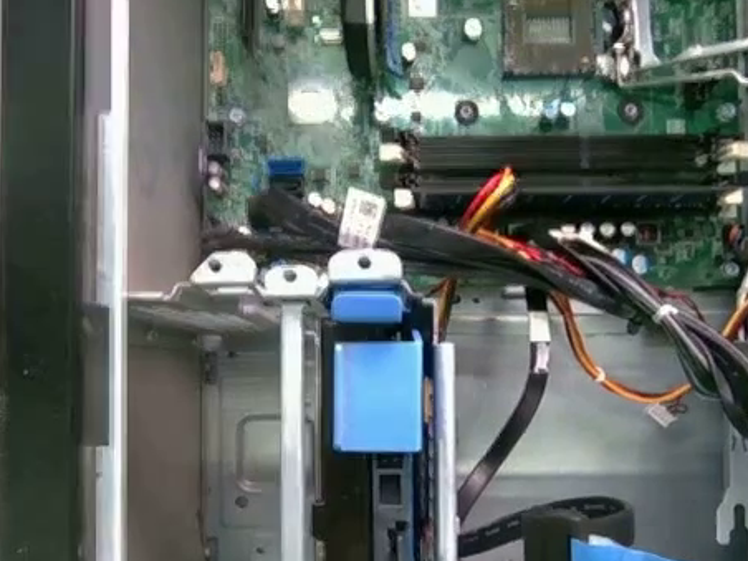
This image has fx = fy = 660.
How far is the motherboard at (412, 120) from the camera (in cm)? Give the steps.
True span ≈ 24.3 cm
Opposite edges: (208, 118), (740, 124)
Span in pixels = √((740 - 208)² + (124 - 118)²) = 532 px
Depth = focal length · true span / span in pixels = 660 · 24.3 / 532 = 30.1 cm
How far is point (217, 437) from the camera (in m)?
0.310
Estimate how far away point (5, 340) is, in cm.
14.3
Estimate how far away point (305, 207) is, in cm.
23.7
